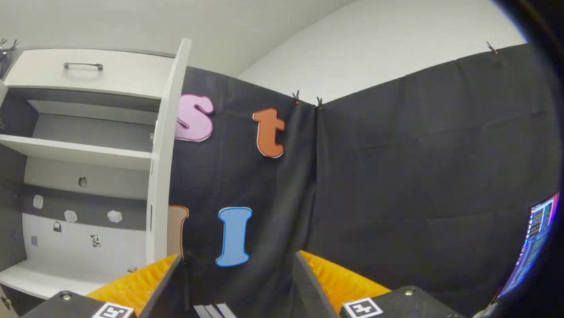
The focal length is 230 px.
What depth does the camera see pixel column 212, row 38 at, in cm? 176.6
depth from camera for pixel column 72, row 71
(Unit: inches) 12.7
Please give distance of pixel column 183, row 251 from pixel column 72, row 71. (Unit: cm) 83.5
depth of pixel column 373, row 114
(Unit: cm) 101.3
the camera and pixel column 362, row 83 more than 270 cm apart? no
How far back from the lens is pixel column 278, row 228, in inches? 39.9
